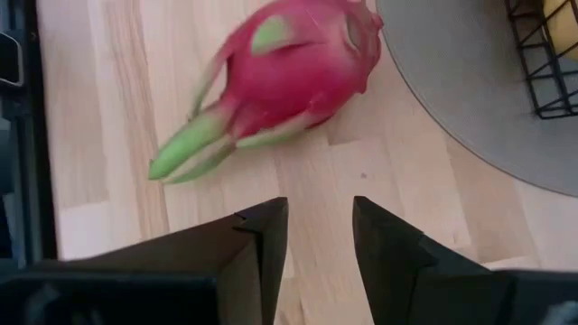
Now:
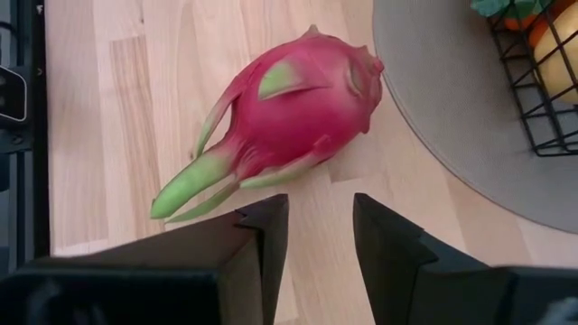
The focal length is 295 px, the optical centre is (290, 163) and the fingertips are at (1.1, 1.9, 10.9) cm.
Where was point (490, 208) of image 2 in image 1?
[490, 173]
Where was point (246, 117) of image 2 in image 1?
[240, 75]
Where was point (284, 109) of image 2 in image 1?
[278, 66]
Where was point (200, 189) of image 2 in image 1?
[196, 149]
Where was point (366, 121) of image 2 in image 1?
[363, 80]
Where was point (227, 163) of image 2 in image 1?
[222, 124]
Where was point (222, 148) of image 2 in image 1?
[218, 108]
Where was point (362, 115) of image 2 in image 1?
[360, 73]
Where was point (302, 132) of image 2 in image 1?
[298, 89]
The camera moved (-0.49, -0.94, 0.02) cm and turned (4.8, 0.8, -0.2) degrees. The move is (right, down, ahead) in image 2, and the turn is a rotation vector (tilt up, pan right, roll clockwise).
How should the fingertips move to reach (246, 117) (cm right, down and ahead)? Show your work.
Match in image 1: (240, 75)
Lens distortion: small
With the camera's turn undone = (240, 75) rotated by (-4.8, -0.8, 0.2) degrees = (237, 101)
Disparity in y = 101 - 117 = -16 px
Pixels from centre = 101 - 163 = -62 px
Depth = (focal length · move down - pixels from centre · move ahead) / disparity = (295 · (-0.94) - (-62) · 0.02) / (-16) = (-277.3 - (-1.24)) / (-16) = -276.06 / (-16) = 17.3 cm
Right of the camera = (x - centre x) · depth / focal length = (246 - 290) · 17.3 / 295 = -2.6 cm
Down from the camera = (y - centre y) · depth / focal length = (117 - 163) · 17.3 / 295 = -2.7 cm
From the fingertips = (right, down, depth) - fingertips = (-2.6, -2.7, 17.3) - (1.1, 1.9, 10.9) = (-3.7, -4.6, 6.4) cm
If I closed now, would that point be between the fingertips? no
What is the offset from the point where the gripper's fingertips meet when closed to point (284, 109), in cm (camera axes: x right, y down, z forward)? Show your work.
Match in image 1: (278, 66)
Lens distortion: small
With the camera's turn undone = (278, 66) rotated by (-4.8, -0.8, 0.2) degrees = (274, 93)
Disparity in y = 93 - 109 = -16 px
Pixels from centre = 93 - 163 = -70 px
Depth = (focal length · move down - pixels from centre · move ahead) / disparity = (295 · (-0.94) - (-70) · 0.02) / (-16) = (-277.3 - (-1.4)) / (-16) = -275.9 / (-16) = 17.2 cm
Right of the camera = (x - centre x) · depth / focal length = (284 - 290) · 17.2 / 295 = -0.3 cm
Down from the camera = (y - centre y) · depth / focal length = (109 - 163) · 17.2 / 295 = -3.1 cm
From the fingertips = (right, down, depth) - fingertips = (-0.3, -3.1, 17.2) - (1.1, 1.9, 10.9) = (-1.4, -5.0, 6.3) cm
If I closed now, would that point be between the fingertips? no
